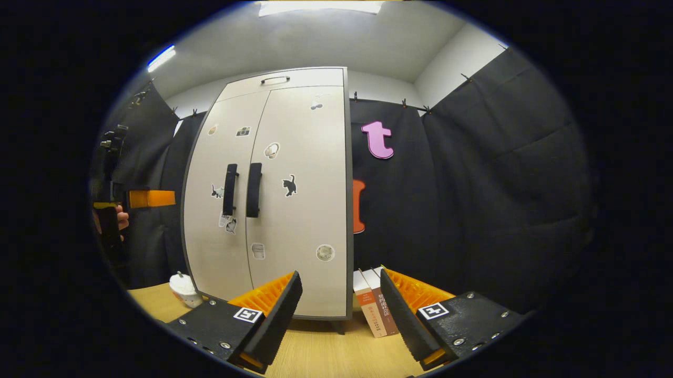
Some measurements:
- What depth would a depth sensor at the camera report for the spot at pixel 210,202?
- 15.5 inches
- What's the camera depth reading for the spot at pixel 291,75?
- 19.4 inches
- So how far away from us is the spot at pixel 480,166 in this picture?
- 24.9 inches
